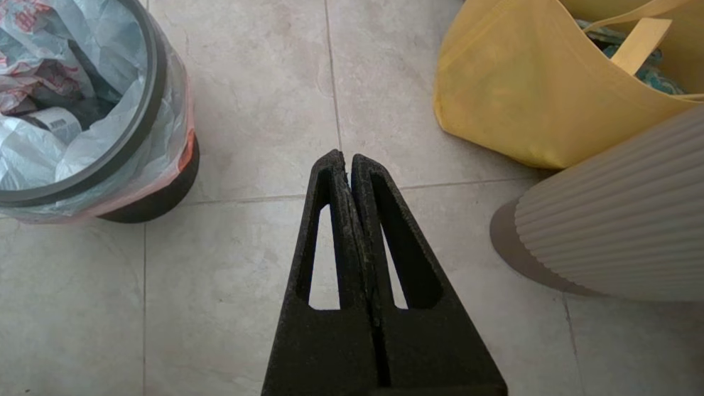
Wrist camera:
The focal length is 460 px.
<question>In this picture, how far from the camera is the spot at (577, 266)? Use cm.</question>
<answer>Estimated at 54.4 centimetres.</answer>
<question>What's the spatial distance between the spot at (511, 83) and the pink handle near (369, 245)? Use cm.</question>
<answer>This photo doesn't show any pink handle.</answer>
